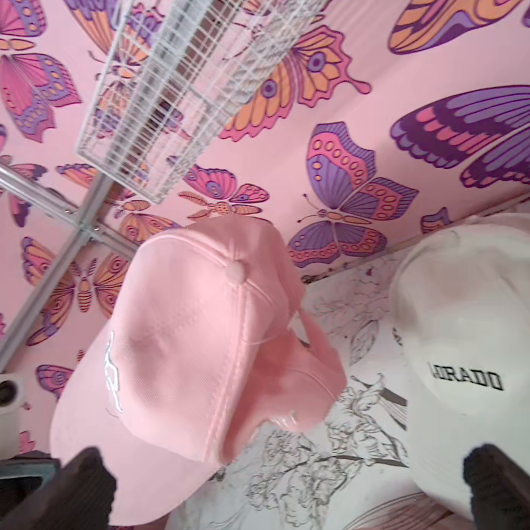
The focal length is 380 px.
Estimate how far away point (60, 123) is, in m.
0.622
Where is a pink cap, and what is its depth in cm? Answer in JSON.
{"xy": [195, 366], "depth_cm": 23.5}
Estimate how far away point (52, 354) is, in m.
0.746
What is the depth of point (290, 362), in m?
0.252
